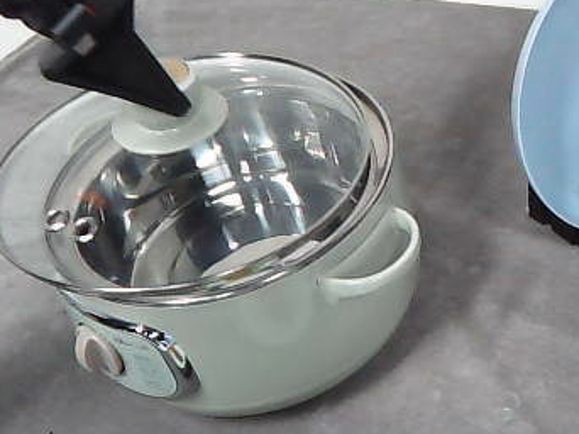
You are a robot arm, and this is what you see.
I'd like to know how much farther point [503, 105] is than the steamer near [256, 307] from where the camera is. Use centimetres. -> ~27.8 centimeters.
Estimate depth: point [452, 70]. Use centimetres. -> ~78.2 centimeters.
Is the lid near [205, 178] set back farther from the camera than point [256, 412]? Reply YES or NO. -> YES.
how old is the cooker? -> Can't tell its age from a photo.
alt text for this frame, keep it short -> Gripper at a pale green cooker's glass lid
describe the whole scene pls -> A pale green electric cooker with a shiny metal interior and a front dial sits on a mottled grey surface. A black gripper reaches in from the top left to the knob of its clear glass lid, which is sitting off-center over the pot. Part of a light blue rounded object is visible at the right edge.
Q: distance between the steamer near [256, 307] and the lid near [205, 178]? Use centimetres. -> ~20.2 centimeters.
